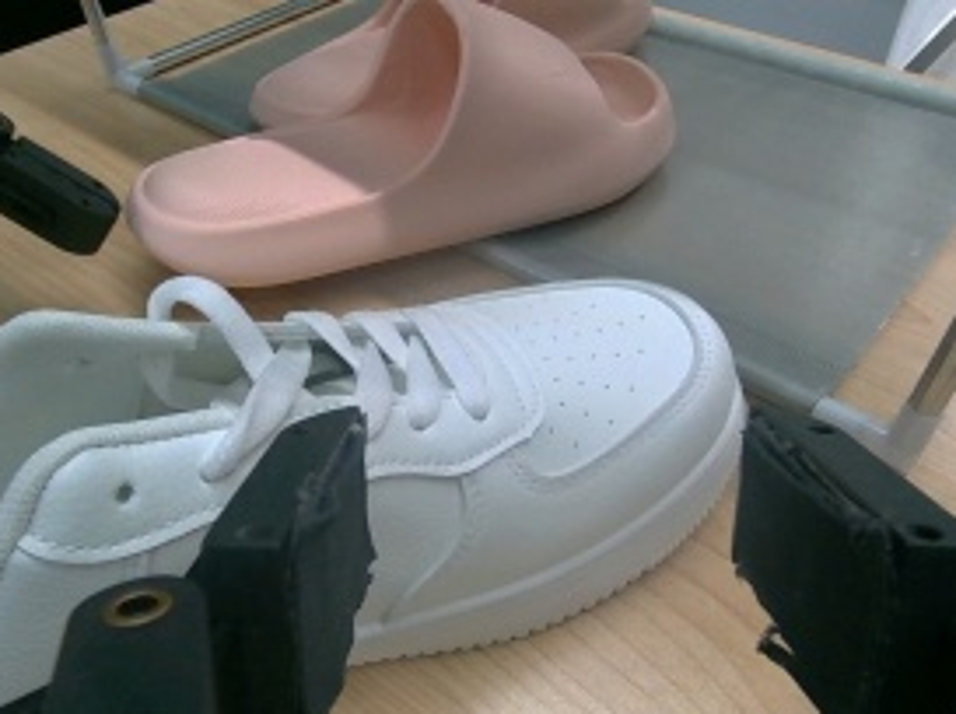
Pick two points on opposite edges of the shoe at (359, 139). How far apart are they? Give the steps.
Real size ~ 23.3 cm
Endpoints: (131, 197), (644, 69)
Apparent size = sqrt((644 - 131)**2 + (197 - 69)**2) = 529 px
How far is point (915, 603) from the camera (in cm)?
7.2
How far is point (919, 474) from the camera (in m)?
0.251
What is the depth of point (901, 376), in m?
0.280
